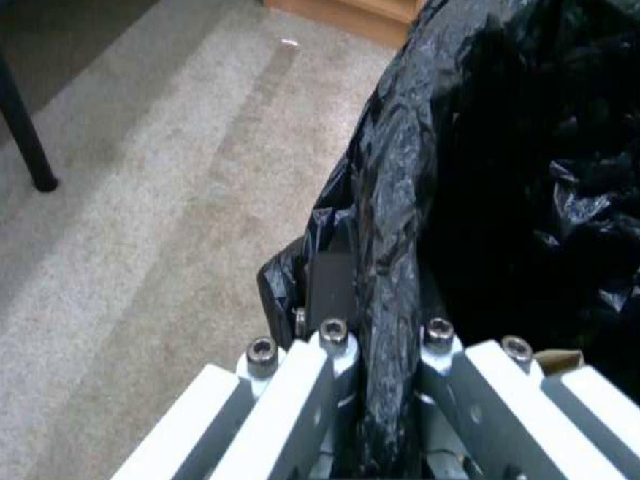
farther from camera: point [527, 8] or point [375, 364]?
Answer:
Point [527, 8].
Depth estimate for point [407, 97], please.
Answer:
Approximately 11.6 centimeters.
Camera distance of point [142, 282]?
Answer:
Approximately 46.0 centimeters.
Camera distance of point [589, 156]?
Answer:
Approximately 17.4 centimeters.
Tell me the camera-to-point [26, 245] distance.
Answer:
Approximately 46.5 centimeters.
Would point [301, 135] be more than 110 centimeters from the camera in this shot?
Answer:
No.
